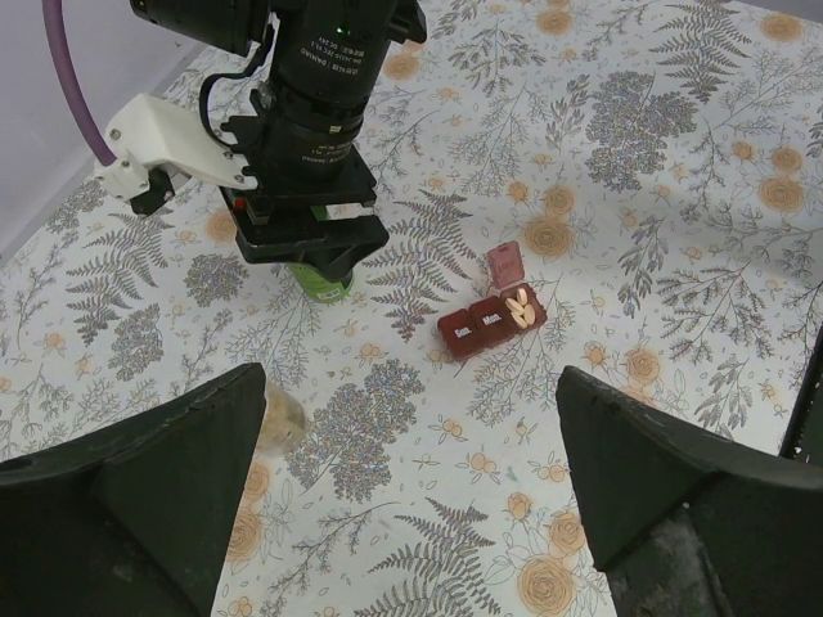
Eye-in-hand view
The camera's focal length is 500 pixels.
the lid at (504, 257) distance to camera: 41.1 centimetres
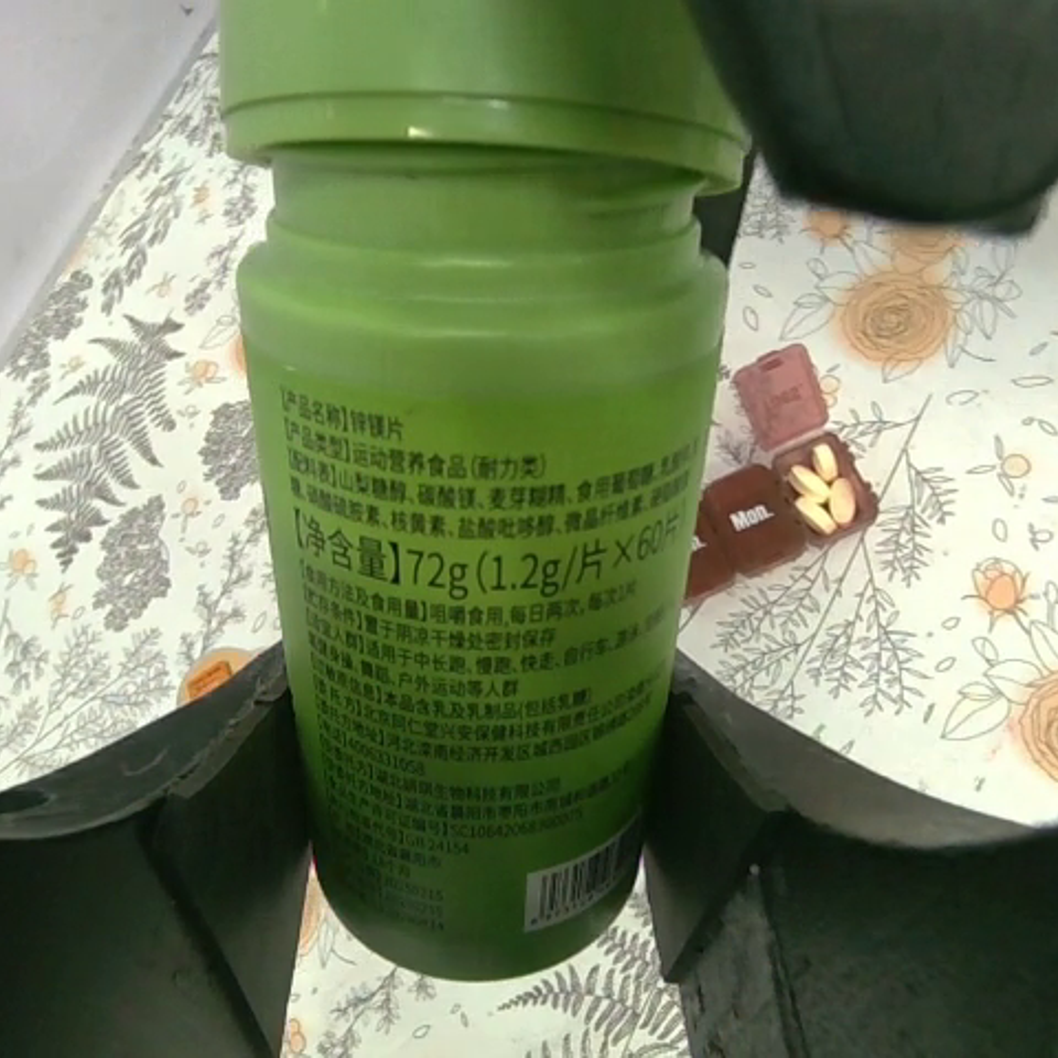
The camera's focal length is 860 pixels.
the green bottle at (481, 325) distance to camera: 6.8 centimetres
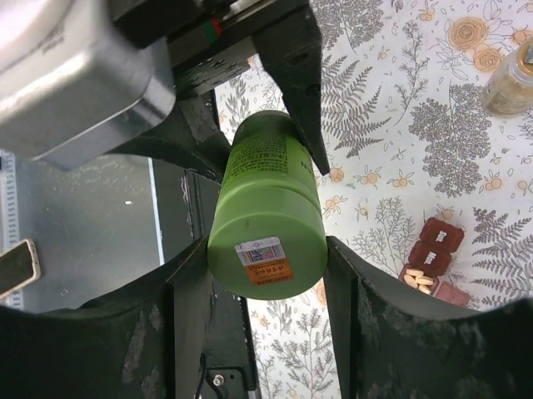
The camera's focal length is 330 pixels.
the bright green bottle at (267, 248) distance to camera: 12.8 centimetres
